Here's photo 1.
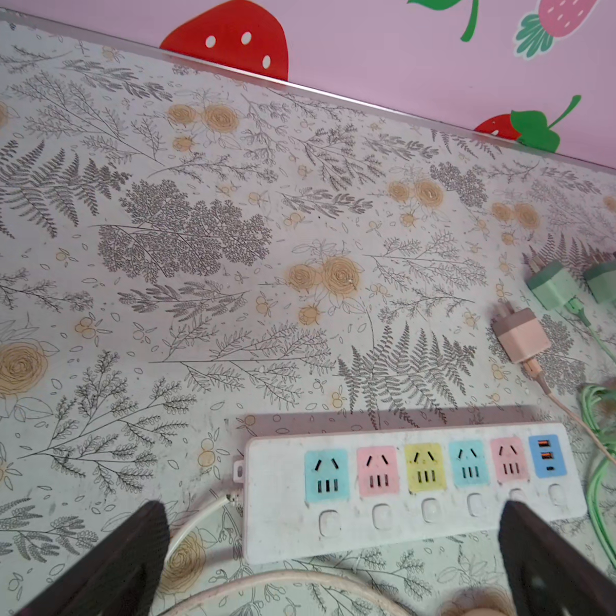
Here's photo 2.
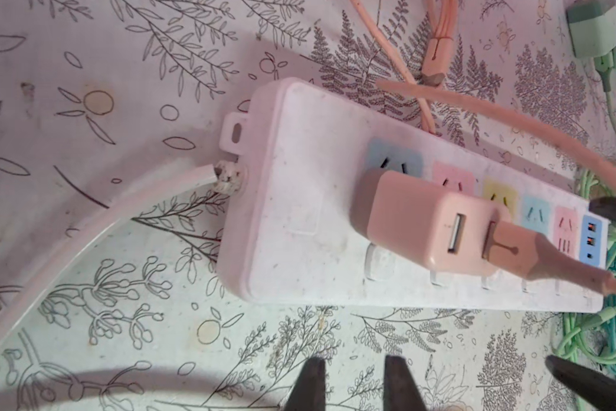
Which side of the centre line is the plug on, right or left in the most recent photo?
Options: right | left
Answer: right
